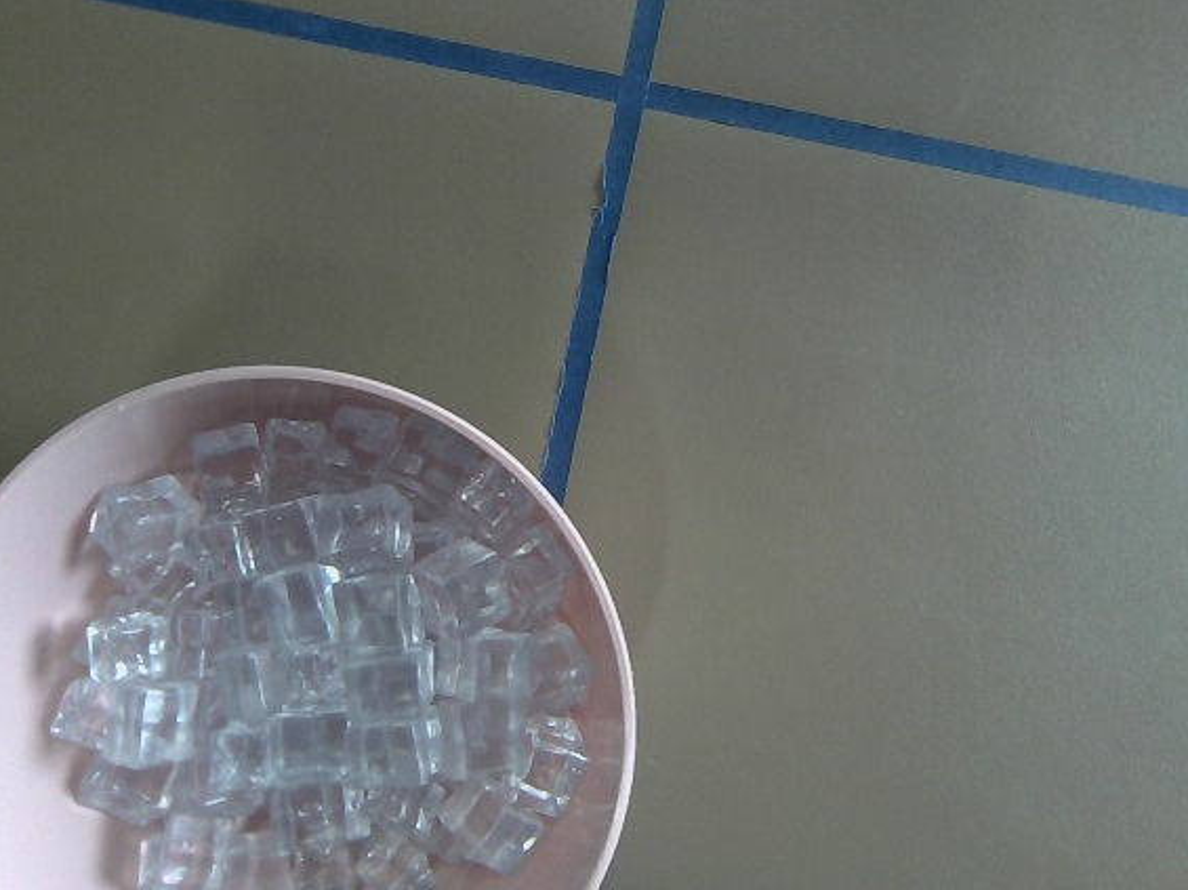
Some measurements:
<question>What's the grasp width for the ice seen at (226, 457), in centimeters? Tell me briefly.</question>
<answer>From the image, the width of the ice seen at (226, 457) is estimated at 2.0 centimeters.</answer>
